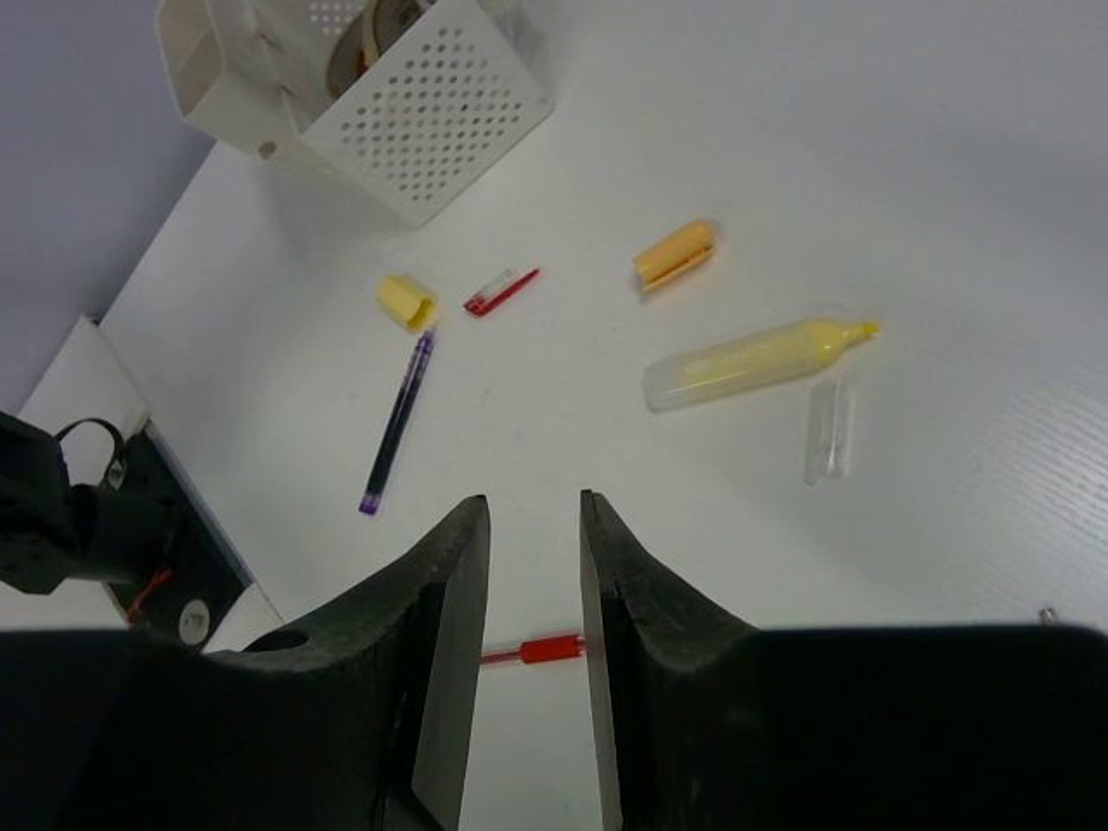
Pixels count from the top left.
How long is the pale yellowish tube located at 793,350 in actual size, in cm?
10.6
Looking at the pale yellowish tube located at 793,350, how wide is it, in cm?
2.2
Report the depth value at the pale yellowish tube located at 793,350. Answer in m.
0.297
